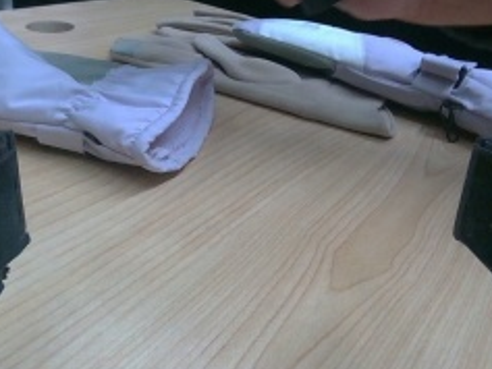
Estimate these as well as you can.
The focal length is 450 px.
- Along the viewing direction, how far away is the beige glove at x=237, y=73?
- 362 millimetres.
